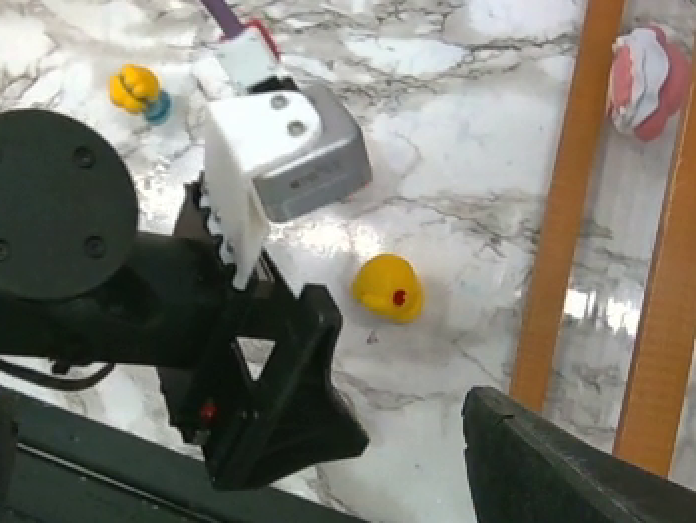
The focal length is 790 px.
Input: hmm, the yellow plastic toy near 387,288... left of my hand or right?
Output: right
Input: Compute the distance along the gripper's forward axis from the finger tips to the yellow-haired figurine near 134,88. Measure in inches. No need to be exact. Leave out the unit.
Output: 14
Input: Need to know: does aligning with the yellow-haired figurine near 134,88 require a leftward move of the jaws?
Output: yes
